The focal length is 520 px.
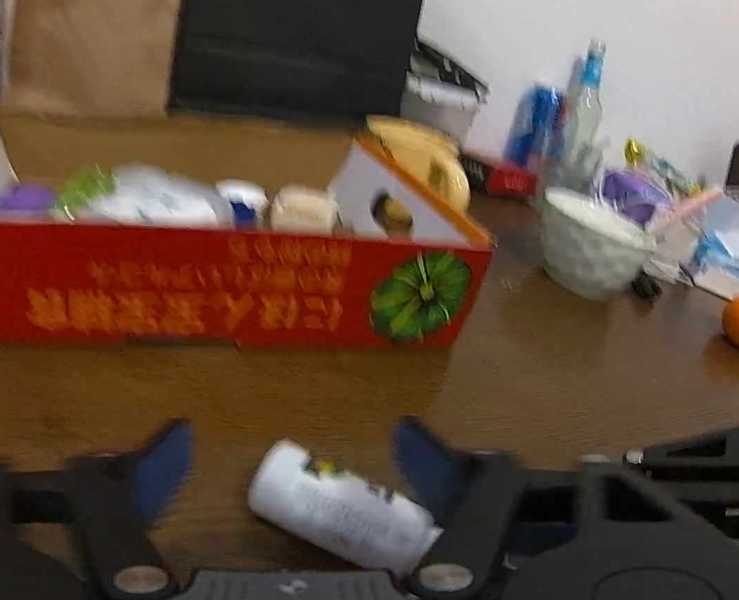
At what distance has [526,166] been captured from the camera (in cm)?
72.9

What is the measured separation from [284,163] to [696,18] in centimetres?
87.7

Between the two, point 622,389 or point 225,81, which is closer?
point 622,389

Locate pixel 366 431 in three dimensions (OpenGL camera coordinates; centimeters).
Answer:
(-0.1, -5.9, -23.1)

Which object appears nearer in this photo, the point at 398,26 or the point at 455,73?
the point at 398,26

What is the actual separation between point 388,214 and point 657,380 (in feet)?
0.793

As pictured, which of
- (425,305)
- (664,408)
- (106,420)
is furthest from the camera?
(664,408)

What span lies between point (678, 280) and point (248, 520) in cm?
62.5

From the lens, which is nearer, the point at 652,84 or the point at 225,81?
the point at 225,81

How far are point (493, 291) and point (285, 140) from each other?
213 millimetres

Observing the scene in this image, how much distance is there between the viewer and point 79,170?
36.7cm

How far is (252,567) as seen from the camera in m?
0.156

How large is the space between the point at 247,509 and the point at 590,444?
0.189 m

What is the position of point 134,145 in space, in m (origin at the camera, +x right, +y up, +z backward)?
(-0.187, 0.127, -0.377)

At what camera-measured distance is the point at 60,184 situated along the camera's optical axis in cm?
36.3

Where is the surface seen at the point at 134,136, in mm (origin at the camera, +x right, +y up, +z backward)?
(-185, 133, -373)

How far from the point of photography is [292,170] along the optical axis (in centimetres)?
44.1

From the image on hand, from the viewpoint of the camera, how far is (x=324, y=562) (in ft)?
0.542

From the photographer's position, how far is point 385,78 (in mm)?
542

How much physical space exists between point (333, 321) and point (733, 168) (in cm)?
99.3

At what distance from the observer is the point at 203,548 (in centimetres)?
15.6

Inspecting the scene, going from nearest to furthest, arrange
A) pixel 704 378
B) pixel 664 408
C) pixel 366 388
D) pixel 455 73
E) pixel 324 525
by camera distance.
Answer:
pixel 324 525 < pixel 366 388 < pixel 664 408 < pixel 704 378 < pixel 455 73

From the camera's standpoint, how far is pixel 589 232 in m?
0.413
